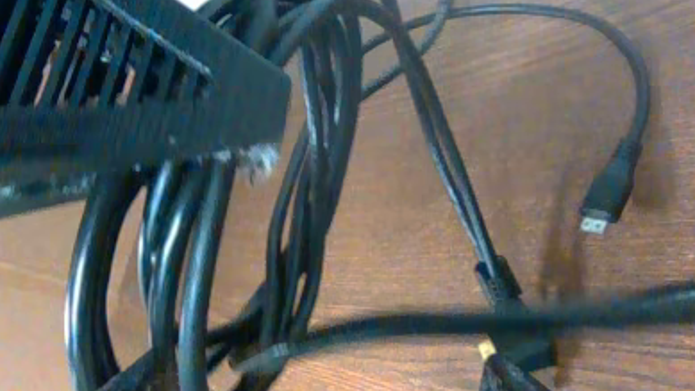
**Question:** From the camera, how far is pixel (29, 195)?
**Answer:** 117 mm

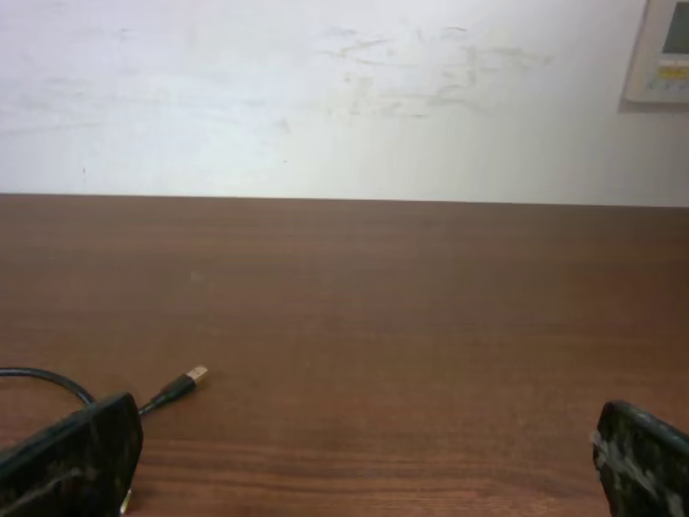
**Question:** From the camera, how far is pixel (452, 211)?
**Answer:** 590 mm

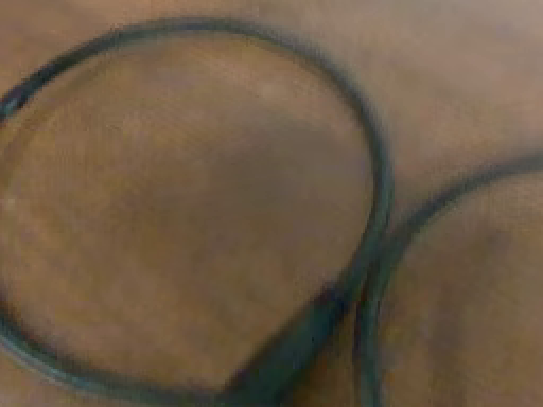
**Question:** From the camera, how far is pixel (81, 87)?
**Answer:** 273 mm

